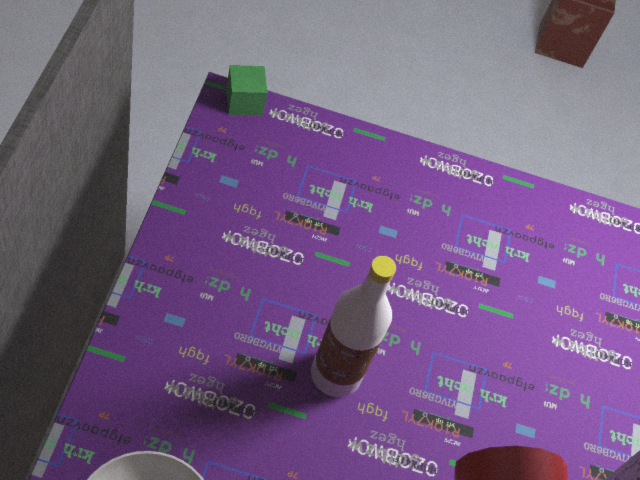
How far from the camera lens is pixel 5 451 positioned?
5.803 feet

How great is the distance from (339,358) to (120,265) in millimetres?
1068

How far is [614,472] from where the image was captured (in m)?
1.410

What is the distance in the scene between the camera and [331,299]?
1540mm

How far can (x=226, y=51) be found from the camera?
2.724 meters

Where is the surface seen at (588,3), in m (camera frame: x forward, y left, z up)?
(2.752, -0.732, 0.645)

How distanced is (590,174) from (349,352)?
1.578 meters

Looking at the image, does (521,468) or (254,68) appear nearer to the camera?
(521,468)

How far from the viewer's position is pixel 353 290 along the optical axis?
50.99 inches

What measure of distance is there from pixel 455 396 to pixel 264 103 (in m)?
0.580

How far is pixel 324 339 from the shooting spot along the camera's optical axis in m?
1.377

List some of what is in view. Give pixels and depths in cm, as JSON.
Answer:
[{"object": "cube", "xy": [246, 90], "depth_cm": 166.0}]

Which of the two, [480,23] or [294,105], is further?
[480,23]

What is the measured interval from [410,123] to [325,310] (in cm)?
126.9

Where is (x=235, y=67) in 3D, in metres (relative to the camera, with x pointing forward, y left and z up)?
(1.683, 0.141, 0.288)

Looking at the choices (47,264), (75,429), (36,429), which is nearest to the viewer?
(75,429)

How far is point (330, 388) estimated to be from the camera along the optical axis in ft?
4.706

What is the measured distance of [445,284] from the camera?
5.226 feet
